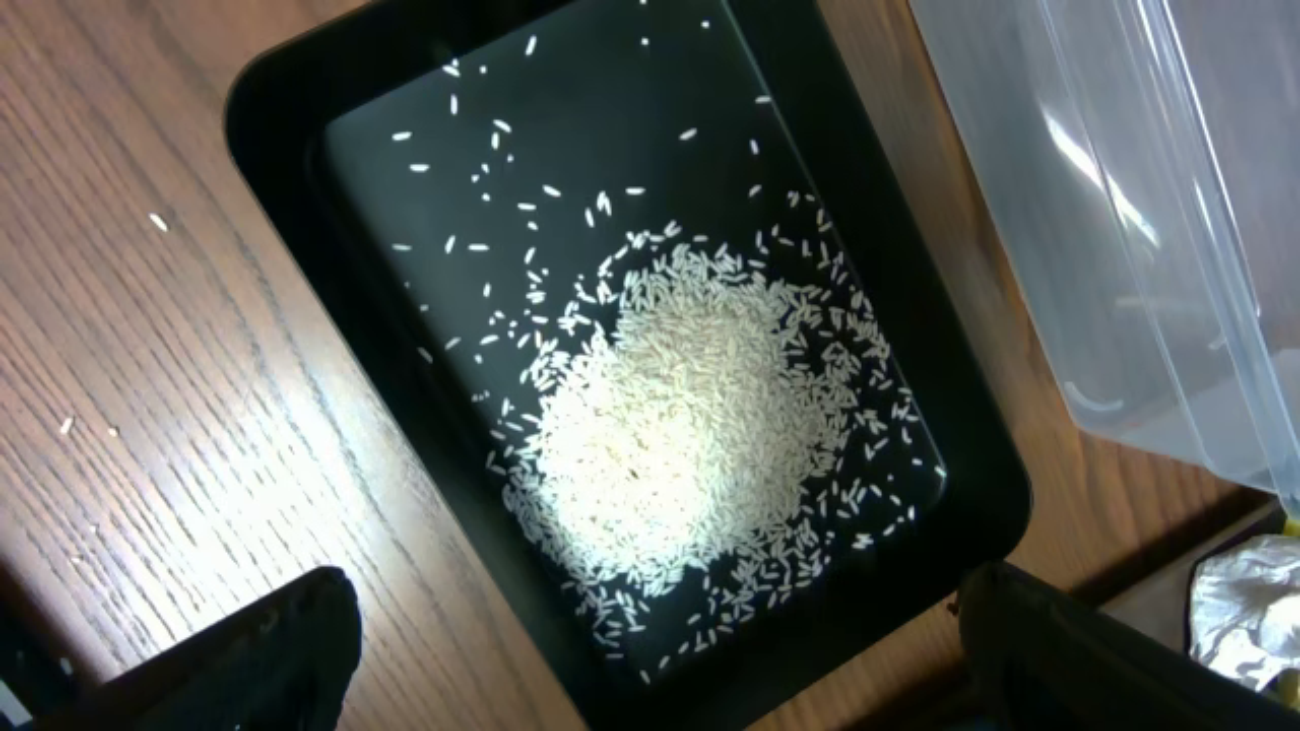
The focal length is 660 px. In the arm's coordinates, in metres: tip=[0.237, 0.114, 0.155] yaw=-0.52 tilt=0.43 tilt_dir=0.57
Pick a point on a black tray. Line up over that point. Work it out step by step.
Black tray: pixel (313, 122)
Going straight down, the gripper lands at: (565, 422)
Offset right in the picture ≈ -0.085 m
Offset up in the picture ≈ 0.104 m
Picture right, in the arm's axes = (cos(yaw), sin(yaw)) = (cos(-0.52), sin(-0.52)) = (0.868, -0.497)
Picture up, in the arm's axes = (-sin(yaw), cos(yaw)) = (0.497, 0.868)
Move = offset right × picture right + offset up × picture up = -0.085 × (0.868, -0.497) + 0.104 × (0.497, 0.868) = (-0.022, 0.133) m
New position = tip + move = (0.237, 0.114) + (-0.022, 0.133) = (0.215, 0.247) m
Length of the move = √((-0.022)² + 0.133²) = 0.135 m
Lined up before the move (within 0.02 m)? 0.135 ≥ 0.02, so no
